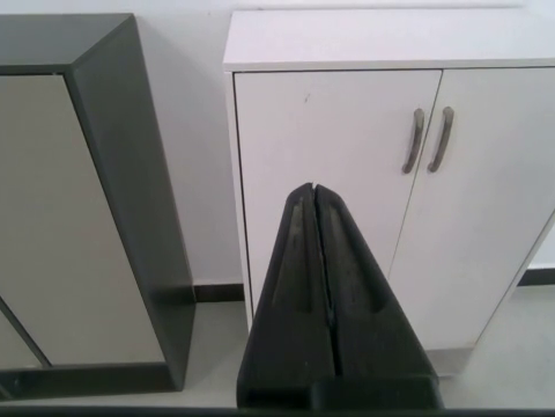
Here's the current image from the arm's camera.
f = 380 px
distance camera to the point at (494, 94)	475 mm
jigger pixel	no jigger visible
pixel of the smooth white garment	smooth white garment not found
can see the dark cabinet	yes
estimated 3D distance, the white cabinet at pixel (342, 151) to the point at (504, 363)	850 mm
